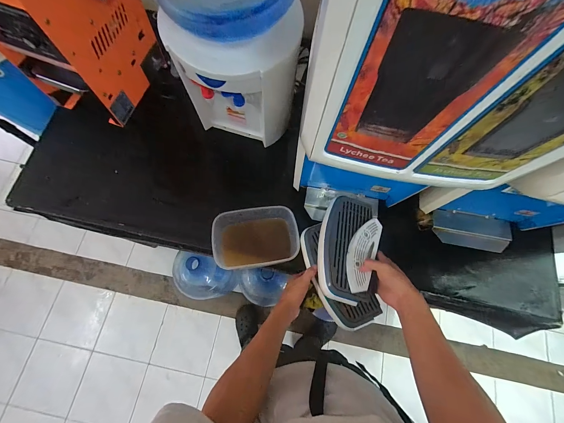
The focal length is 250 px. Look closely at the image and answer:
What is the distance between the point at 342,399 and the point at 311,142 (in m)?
0.413

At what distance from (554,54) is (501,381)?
179.3 centimetres

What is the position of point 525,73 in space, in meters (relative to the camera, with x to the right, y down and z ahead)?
(0.179, -0.102, 0.183)

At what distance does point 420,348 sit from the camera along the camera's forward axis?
0.405 metres

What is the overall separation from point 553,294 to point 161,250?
1607mm

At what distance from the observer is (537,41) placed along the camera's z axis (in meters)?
0.162

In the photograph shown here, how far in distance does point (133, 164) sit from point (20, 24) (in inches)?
15.55

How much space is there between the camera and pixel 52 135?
713 mm

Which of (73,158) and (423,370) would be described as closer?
(423,370)

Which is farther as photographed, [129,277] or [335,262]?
[129,277]

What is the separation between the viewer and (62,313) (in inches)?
53.68

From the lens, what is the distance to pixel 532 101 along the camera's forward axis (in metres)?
0.207

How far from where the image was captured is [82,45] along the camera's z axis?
0.505 m

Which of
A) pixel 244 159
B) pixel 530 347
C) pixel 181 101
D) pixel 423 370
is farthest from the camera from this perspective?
pixel 530 347

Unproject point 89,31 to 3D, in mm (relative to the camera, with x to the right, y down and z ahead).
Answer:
(-395, -370, 511)

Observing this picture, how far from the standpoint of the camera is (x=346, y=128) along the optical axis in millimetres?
285

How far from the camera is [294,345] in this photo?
4.297 ft

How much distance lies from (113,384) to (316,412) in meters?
1.552

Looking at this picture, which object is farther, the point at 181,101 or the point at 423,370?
the point at 181,101

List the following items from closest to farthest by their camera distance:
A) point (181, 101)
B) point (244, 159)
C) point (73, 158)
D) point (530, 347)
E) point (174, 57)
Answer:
point (174, 57) → point (73, 158) → point (181, 101) → point (244, 159) → point (530, 347)

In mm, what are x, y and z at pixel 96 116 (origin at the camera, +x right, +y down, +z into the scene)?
(-531, -274, 713)

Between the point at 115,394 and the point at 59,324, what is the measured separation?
49.0cm

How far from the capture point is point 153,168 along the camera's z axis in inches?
32.58
